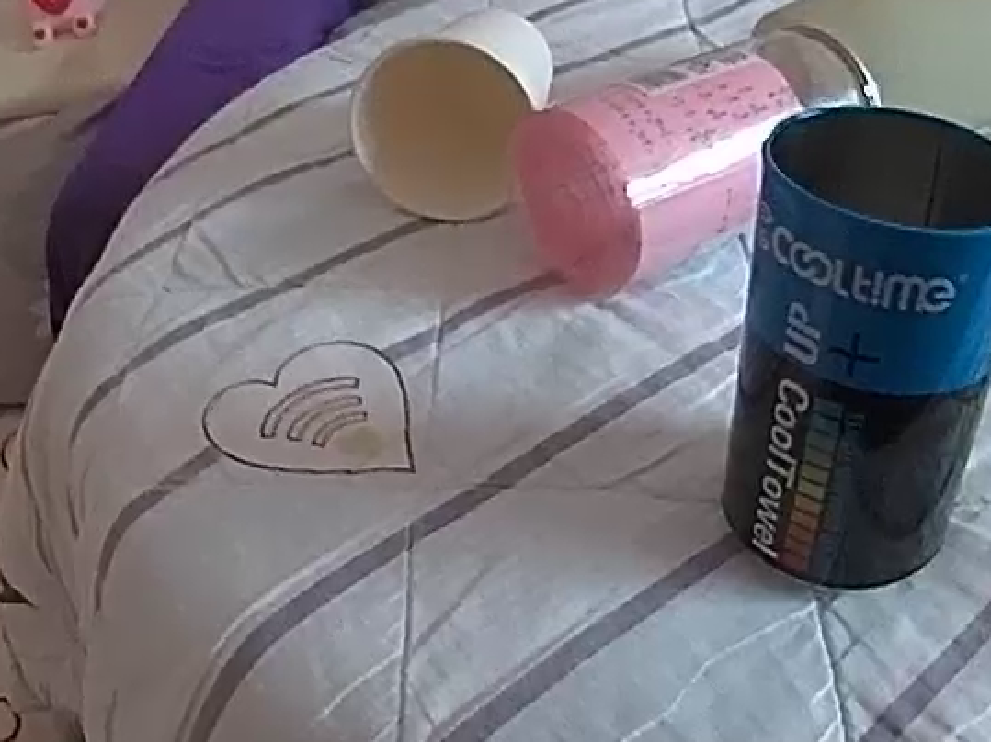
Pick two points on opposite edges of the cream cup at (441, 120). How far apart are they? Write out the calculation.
Actual size ~ 8.0 cm
Edge pixels: (413, 215), (473, 16)
Size in the image = sqrt((473 - 413)**2 + (215 - 16)**2) = 208 px
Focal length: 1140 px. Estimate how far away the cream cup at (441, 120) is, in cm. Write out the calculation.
Distance from the camera = focal length * actual size / size in the image = 1140 * 8.0 / 208 = 43.8 cm
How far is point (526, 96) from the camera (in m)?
0.392
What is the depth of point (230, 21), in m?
0.978
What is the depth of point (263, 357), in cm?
37.1
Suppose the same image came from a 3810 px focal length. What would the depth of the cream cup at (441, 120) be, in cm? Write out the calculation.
Distance from the camera = focal length * actual size / size in the image = 3810 * 8.0 / 208 = 146.5 cm
